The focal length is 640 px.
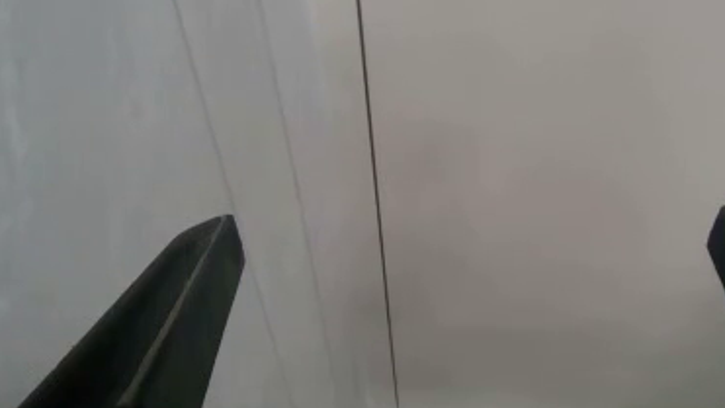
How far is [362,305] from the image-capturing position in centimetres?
55.3

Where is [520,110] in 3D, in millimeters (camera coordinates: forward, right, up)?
(416, 104, 61)

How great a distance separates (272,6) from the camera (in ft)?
1.036

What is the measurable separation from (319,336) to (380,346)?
0.541 feet

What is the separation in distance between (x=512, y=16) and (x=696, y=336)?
1.215 feet

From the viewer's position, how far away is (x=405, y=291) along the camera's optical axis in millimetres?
543

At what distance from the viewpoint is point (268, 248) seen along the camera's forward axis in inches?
13.01

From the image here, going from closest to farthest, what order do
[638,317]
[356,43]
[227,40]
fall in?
[227,40] < [356,43] < [638,317]

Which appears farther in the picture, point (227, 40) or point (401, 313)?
point (401, 313)

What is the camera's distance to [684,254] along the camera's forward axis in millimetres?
490

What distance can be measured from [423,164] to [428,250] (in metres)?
0.086

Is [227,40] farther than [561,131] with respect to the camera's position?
No

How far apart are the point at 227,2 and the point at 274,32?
0.189 feet

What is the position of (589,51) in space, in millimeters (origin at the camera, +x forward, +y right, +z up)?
(388, 139, 94)

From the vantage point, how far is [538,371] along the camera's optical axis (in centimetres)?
61.8

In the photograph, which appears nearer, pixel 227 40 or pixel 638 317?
pixel 227 40

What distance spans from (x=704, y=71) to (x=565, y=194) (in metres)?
0.122

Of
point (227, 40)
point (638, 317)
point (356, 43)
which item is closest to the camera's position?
point (227, 40)

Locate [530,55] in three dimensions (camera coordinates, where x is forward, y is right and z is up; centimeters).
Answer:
(39.1, 10.3, 9.1)

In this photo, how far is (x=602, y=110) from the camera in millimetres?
413

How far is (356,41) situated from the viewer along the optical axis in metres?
0.387

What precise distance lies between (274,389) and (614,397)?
440 mm

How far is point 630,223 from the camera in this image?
1.549ft
